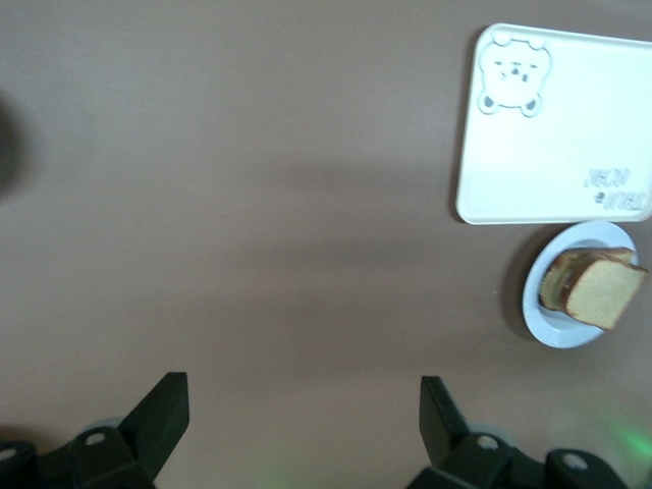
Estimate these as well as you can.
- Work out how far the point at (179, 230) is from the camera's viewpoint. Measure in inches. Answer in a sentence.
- The point at (179, 230) lies at roughly 19.1 inches from the camera.
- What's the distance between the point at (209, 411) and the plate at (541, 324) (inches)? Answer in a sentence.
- As the crow flies, the point at (209, 411) to the plate at (541, 324) is 21.1 inches.
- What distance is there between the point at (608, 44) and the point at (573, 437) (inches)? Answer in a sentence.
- A string stretched from the point at (608, 44) to the point at (573, 437) would measure 28.1 inches.
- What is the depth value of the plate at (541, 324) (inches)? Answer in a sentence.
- From where the picture was taken, the plate at (541, 324) is about 25.3 inches away.
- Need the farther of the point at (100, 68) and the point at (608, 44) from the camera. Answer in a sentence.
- Of the pair the point at (100, 68) and the point at (608, 44), the one farther out is the point at (608, 44).
